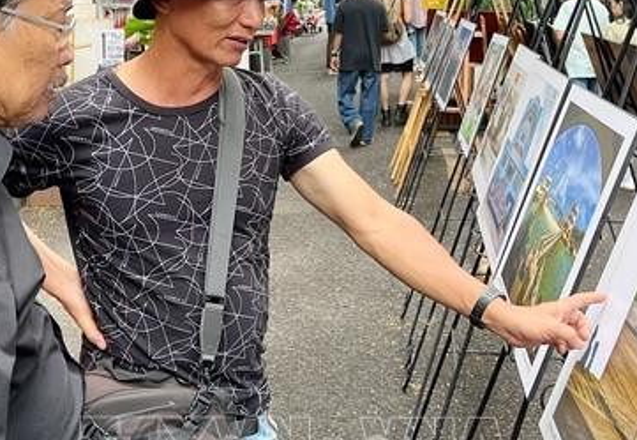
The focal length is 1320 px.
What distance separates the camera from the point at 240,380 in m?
2.65

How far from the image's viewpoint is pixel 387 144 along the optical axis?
14.5 metres

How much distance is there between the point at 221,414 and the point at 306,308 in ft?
16.3

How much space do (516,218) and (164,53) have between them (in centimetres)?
140

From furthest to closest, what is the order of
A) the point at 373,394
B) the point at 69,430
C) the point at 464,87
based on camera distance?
the point at 464,87
the point at 373,394
the point at 69,430

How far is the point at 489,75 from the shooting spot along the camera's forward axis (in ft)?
21.5

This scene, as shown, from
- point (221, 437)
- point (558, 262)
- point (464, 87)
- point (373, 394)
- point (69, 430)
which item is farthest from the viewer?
point (464, 87)

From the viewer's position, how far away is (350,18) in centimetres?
1446

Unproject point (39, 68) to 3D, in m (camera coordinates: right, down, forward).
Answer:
(-0.43, -0.23, 2.02)

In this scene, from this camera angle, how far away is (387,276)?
841 cm

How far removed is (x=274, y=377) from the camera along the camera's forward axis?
6.17 m

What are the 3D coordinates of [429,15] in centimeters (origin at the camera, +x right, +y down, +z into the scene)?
(166, -306, 1971)

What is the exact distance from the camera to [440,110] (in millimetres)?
8652

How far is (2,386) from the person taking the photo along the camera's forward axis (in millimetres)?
1778

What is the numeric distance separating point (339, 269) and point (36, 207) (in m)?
2.81

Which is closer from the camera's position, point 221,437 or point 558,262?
point 221,437

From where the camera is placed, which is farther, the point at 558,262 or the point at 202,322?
the point at 558,262

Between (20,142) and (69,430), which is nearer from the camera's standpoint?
(69,430)

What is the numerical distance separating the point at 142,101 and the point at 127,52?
29.3 ft

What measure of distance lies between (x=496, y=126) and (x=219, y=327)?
2.86 metres

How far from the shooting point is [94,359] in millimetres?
2662

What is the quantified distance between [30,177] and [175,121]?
0.32 metres

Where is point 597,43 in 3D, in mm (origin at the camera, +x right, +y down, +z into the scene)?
(1254, -794, 5950)
